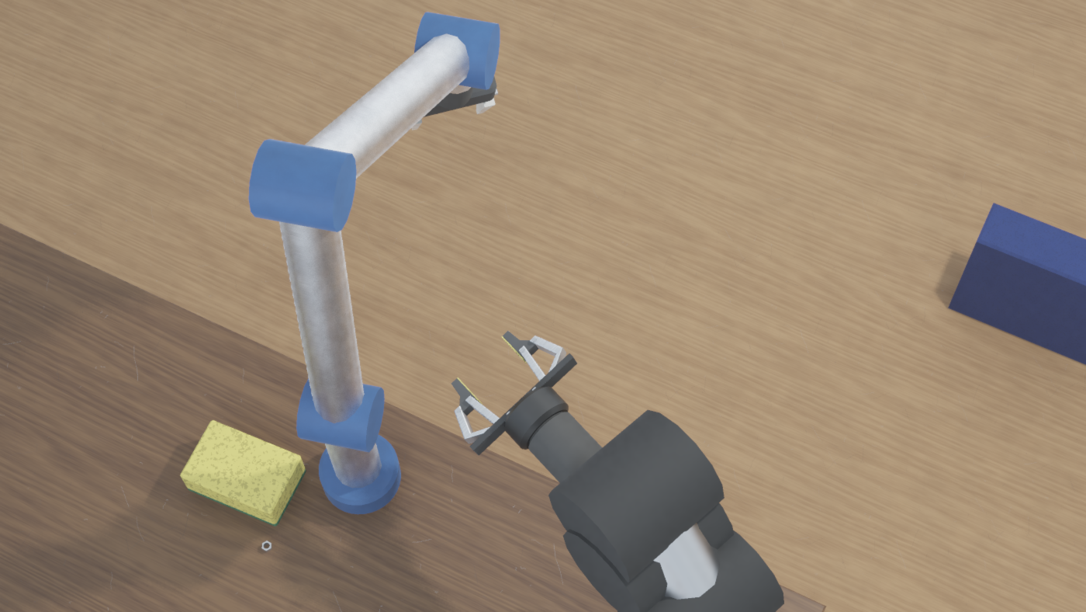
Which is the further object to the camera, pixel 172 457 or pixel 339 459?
pixel 172 457

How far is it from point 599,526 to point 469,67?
18.05 inches

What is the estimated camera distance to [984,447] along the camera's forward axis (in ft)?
8.47

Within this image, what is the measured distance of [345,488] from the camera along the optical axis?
174.1 centimetres

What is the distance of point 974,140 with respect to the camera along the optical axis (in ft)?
9.34

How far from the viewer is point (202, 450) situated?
1759 millimetres

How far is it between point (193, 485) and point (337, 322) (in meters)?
0.39

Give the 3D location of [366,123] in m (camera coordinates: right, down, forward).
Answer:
(-0.151, -0.156, 1.405)

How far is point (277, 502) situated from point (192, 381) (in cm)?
19.9

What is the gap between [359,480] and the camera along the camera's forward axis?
1.72m

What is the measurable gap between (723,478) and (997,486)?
42.3cm

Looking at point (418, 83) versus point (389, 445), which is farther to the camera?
point (389, 445)

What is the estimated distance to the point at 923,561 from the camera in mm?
2498

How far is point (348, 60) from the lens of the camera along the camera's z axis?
2952 millimetres

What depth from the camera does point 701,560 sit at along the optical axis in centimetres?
149.4

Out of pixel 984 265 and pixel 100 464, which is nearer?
pixel 100 464

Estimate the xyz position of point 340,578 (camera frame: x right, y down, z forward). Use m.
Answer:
(-0.213, 0.286, 1.732)
